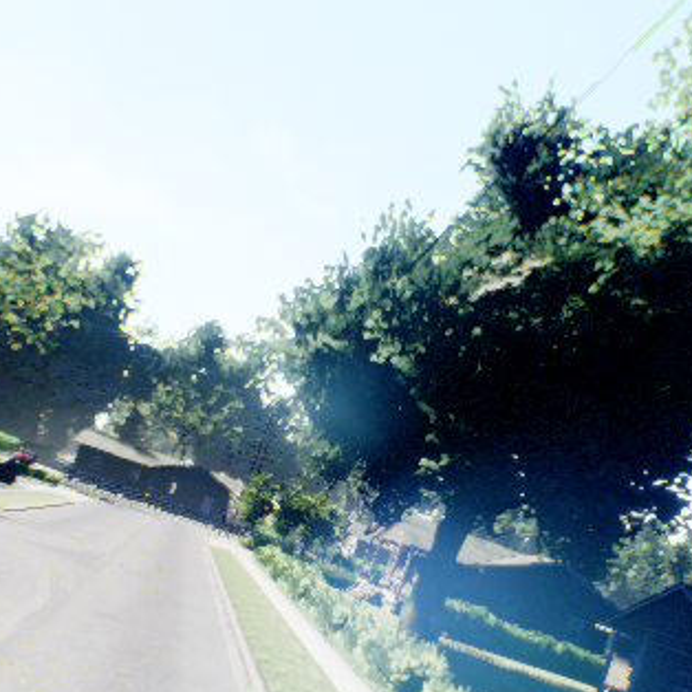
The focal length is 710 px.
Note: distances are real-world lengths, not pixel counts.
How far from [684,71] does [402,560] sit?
147 ft

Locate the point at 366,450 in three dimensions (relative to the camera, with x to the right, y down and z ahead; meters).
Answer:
(0.92, 4.66, 30.04)

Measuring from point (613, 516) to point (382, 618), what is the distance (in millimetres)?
20195

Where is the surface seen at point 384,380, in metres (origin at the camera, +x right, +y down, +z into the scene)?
(1.55, 1.56, 28.40)

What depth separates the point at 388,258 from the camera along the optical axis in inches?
893

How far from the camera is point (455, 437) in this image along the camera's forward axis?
2708 cm

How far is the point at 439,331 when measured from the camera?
23.2m

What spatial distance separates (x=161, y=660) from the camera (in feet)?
40.9

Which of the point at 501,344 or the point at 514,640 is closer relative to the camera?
the point at 501,344

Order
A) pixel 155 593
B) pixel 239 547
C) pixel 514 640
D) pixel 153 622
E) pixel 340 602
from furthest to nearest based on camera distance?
pixel 239 547 → pixel 514 640 → pixel 340 602 → pixel 155 593 → pixel 153 622

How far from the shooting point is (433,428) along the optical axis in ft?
92.6

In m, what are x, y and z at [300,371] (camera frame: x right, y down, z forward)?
(-1.74, 1.19, 27.75)

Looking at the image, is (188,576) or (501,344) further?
(188,576)

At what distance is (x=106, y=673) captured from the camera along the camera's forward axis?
10.5 meters

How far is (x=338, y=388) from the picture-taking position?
2743 centimetres

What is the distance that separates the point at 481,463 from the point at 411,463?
8.94 ft

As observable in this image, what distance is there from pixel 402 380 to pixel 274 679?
58.7 feet

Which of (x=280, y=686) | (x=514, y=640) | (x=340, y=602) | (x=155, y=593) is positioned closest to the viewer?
(x=280, y=686)

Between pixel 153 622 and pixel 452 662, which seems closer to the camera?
pixel 153 622

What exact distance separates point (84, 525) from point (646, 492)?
24826mm

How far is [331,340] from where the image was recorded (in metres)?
27.9

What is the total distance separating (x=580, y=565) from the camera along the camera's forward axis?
55.5 m

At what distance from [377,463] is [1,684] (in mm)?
22565
